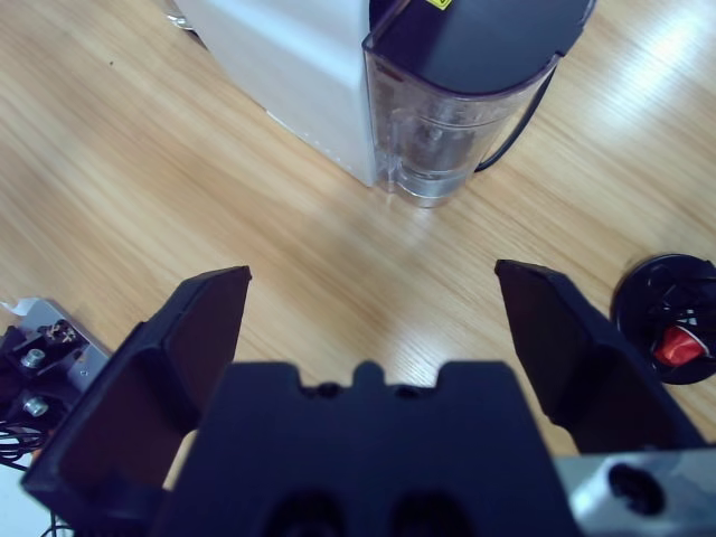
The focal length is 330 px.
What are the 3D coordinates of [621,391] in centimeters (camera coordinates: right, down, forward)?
(5.3, 2.2, 6.9)

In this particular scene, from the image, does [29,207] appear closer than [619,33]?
No

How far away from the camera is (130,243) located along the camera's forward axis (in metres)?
0.317

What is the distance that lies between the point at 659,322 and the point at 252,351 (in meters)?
0.352

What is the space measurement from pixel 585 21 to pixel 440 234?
0.180 m

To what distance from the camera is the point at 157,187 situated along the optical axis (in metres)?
0.319

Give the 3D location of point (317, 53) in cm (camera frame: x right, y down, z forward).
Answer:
(-2.4, -11.3, 16.2)

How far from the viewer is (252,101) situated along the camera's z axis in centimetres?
31.9

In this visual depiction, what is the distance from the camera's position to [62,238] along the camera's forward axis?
1.054ft

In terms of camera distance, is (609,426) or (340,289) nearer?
(609,426)

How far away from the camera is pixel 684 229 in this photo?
0.289 meters

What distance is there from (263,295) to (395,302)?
0.400 feet

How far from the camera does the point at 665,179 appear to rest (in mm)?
293

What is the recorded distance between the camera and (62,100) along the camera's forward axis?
330mm

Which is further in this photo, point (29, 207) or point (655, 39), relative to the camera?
point (29, 207)

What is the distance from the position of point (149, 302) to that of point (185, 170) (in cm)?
13.0

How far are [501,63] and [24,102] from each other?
0.474m

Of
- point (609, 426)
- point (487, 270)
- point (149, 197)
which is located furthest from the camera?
point (149, 197)

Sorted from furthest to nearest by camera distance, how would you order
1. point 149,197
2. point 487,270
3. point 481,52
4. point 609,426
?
point 149,197 → point 487,270 → point 481,52 → point 609,426

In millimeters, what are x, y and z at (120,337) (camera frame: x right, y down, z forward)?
(-233, 50, 312)

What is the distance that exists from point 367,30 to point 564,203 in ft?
0.786

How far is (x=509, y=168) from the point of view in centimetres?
30.1

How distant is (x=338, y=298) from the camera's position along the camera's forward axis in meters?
0.303
